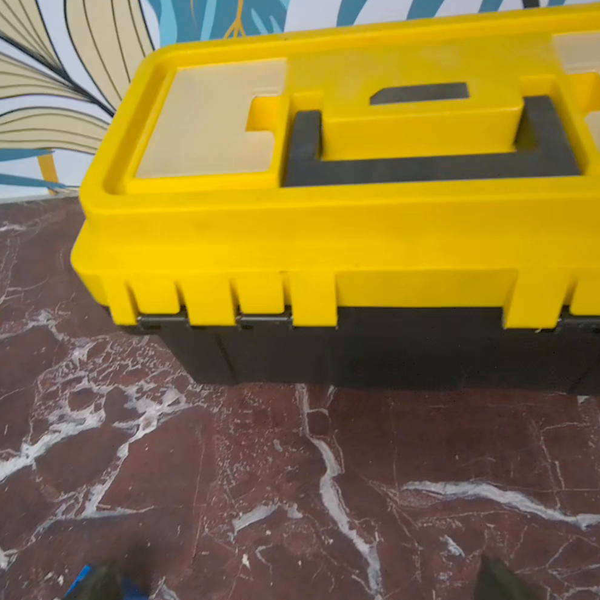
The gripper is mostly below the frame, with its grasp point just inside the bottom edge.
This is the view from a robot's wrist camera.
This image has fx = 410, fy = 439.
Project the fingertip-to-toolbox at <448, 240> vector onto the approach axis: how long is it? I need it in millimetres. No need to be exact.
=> about 115mm
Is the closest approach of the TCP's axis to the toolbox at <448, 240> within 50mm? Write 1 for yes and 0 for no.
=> 0
